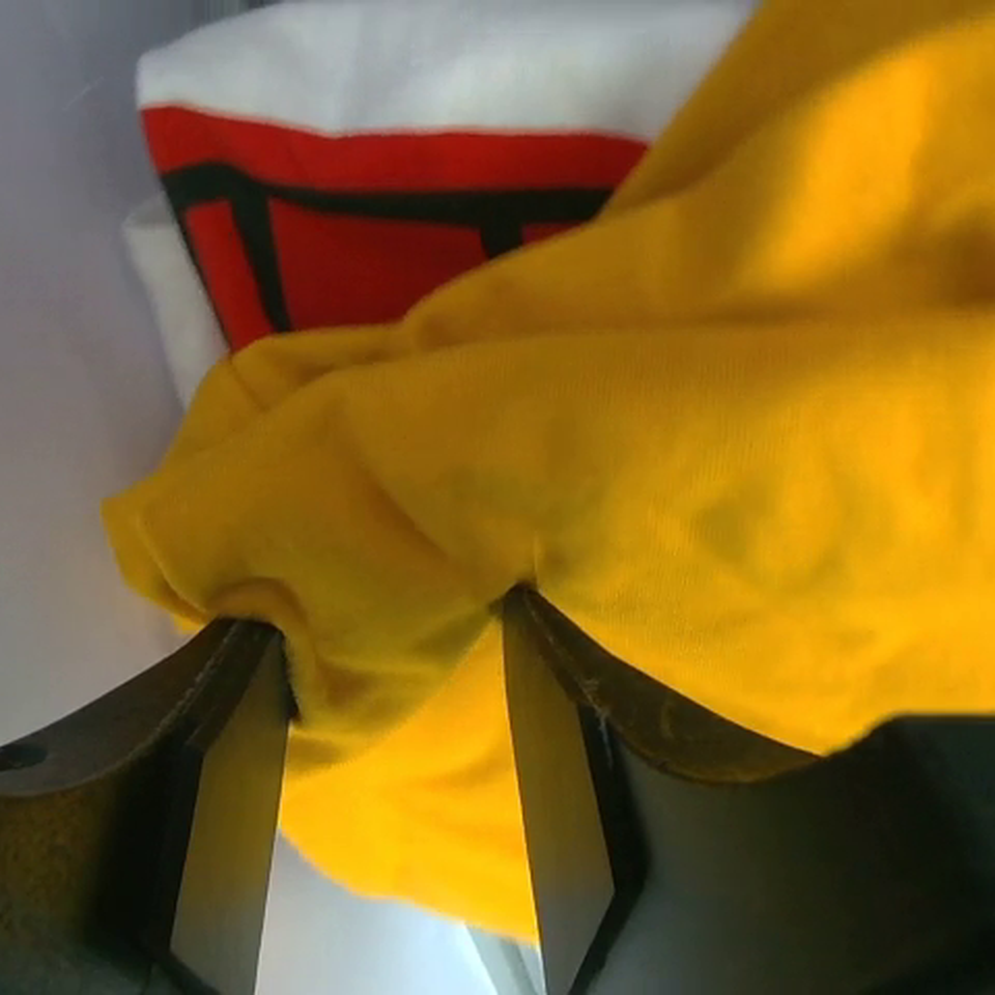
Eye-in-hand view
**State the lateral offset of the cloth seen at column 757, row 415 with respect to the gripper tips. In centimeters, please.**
5.4 centimeters right.

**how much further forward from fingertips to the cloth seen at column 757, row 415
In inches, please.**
0.2 inches.

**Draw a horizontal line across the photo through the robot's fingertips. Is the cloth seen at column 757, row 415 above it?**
Yes.

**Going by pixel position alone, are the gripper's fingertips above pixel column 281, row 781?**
Yes.

